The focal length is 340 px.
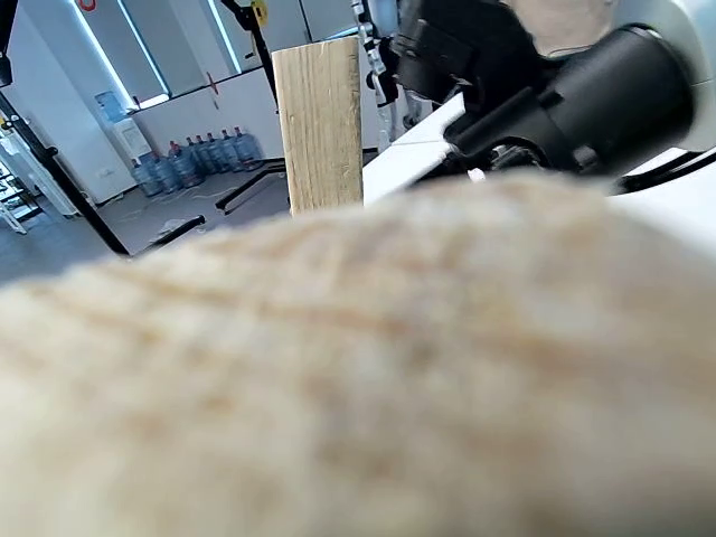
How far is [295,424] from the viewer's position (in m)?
0.066

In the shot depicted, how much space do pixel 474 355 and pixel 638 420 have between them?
30mm

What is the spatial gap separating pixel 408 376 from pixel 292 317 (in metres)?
0.032

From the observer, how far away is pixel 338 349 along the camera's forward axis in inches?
3.03

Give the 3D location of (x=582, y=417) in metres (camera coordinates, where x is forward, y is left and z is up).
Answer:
(0.063, -0.041, -0.023)

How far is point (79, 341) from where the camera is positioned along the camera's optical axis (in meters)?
0.073

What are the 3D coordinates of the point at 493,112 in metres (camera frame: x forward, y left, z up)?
(0.124, -0.049, 0.066)

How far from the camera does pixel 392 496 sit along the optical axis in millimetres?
56

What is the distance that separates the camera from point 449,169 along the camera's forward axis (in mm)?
144

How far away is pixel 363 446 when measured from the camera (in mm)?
62

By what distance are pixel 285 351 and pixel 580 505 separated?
0.060 m

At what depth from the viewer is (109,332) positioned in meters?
0.075

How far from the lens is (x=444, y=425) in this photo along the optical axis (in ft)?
0.209

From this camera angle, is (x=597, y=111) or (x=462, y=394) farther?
(x=597, y=111)

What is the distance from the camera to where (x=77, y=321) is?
3.07 inches

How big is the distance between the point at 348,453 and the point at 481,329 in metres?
0.040

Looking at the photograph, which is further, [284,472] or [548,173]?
[548,173]

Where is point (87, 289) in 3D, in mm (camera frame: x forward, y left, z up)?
(88, 70, 1)

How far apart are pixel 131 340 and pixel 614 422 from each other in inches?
3.84
